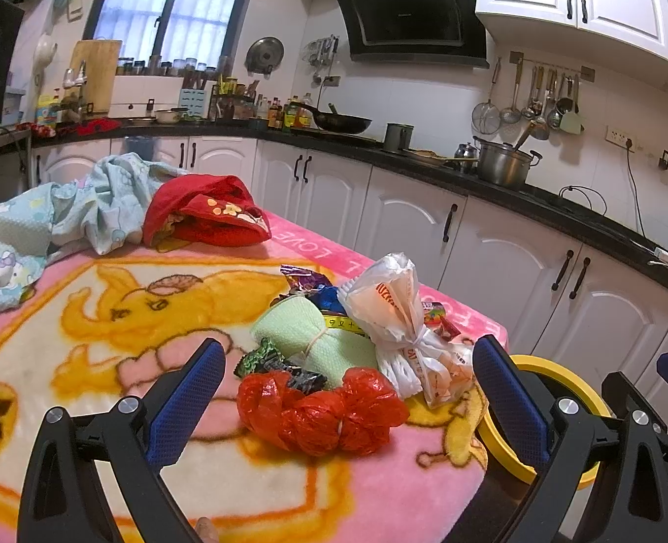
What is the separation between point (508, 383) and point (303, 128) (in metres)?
1.53

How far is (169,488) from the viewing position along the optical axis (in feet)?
0.49

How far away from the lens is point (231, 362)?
0.936ft

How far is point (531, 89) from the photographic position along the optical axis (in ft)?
3.24

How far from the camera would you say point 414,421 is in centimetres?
25.6

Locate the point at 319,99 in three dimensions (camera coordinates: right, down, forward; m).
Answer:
(-0.109, -1.214, 1.909)

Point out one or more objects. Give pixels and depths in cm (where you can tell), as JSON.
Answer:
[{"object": "red cloth", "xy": [207, 218], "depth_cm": 45.6}, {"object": "crumpled red plastic bag", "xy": [320, 410], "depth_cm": 19.8}, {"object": "pink blanket", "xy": [74, 365]}, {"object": "light blue garment", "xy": [50, 227]}, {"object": "pale green roll", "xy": [311, 336], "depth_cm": 28.9}, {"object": "tied white plastic bag", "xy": [404, 326], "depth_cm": 27.1}]

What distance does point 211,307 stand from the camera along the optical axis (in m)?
0.36

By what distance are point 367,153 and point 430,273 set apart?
502mm

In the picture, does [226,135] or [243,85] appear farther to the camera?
[243,85]

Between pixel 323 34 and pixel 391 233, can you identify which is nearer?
pixel 391 233

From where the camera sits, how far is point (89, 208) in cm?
37.4

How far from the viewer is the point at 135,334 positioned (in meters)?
0.28

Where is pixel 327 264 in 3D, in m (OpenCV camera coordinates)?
(-0.011, -0.013, 0.538)

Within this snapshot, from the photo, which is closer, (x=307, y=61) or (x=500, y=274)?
(x=500, y=274)

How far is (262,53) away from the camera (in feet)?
5.74

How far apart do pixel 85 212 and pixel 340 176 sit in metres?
1.00

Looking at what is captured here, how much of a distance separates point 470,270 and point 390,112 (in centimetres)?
112.8
